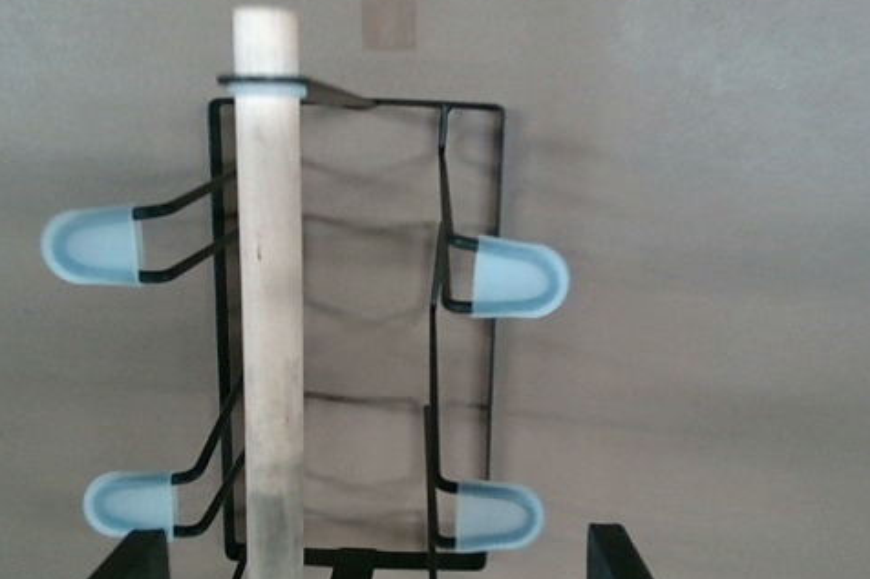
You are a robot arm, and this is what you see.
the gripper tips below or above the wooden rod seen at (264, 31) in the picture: below
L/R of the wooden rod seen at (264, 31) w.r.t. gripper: left
